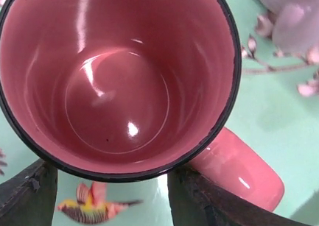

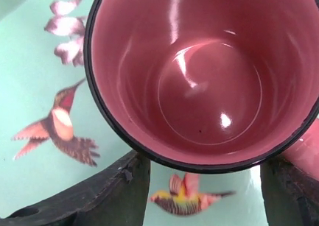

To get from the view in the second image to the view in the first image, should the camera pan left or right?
right

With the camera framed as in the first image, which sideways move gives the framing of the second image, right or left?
left

